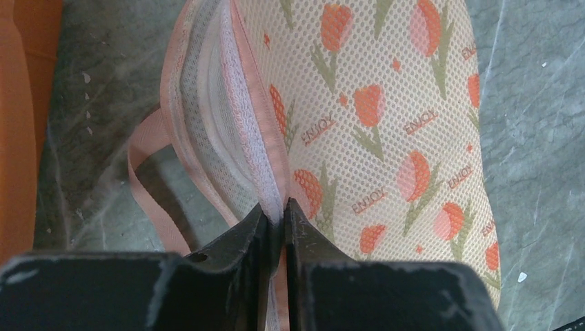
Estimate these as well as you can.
**Question:** How far back from the lens is the bag at (317, 113)? A rough figure will do.
**Answer:** 6 inches

**Question:** Do you need to move left to be aligned with the pink strap at (149, 138)? Answer yes or no.
**Answer:** Yes

**Question:** What distance separates the pink strap at (149, 138) from the camera? A rough figure will do.
**Answer:** 7 inches

